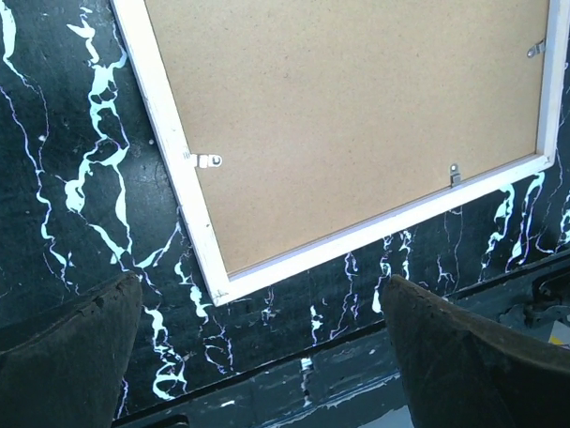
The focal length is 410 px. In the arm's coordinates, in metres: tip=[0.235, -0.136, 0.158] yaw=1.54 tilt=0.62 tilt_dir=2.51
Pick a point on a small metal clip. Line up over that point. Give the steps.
Small metal clip: at (203, 161)
Where the gripper would land: (188, 188)
Gap right in the picture ≈ 0.012 m
Gap up in the picture ≈ 0.014 m
Picture right, in the arm's axes = (cos(yaw), sin(yaw)) = (cos(1.54), sin(1.54)) = (0.031, 1.000)
Picture up, in the arm's axes = (-sin(yaw), cos(yaw)) = (-1.000, 0.031)
Move = gap right × picture right + gap up × picture up = 0.012 × (0.031, 1.000) + 0.014 × (-1.000, 0.031) = (-0.014, 0.012) m
Goal = tip + move = (0.235, -0.136) + (-0.014, 0.012) = (0.221, -0.124) m
Length of the move = √((-0.014)² + 0.012²) = 0.018 m
Lined up to begin with (within 0.02 m)? 0.018 < 0.02, so yes
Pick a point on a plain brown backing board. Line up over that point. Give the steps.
Plain brown backing board: at (342, 94)
Where the gripper would land: (188, 188)
Gap right in the picture ≈ 0.111 m
Gap up in the picture ≈ 0.054 m
Picture right, in the arm's axes = (cos(yaw), sin(yaw)) = (cos(1.54), sin(1.54)) = (0.031, 1.000)
Picture up, in the arm's axes = (-sin(yaw), cos(yaw)) = (-1.000, 0.031)
Move = gap right × picture right + gap up × picture up = 0.111 × (0.031, 1.000) + 0.054 × (-1.000, 0.031) = (-0.051, 0.113) m
Goal = tip + move = (0.235, -0.136) + (-0.051, 0.113) = (0.184, -0.023) m
Length of the move = √((-0.051)² + 0.113²) = 0.124 m
Lined up to begin with (within 0.02 m)? 0.124 ≥ 0.02, so no
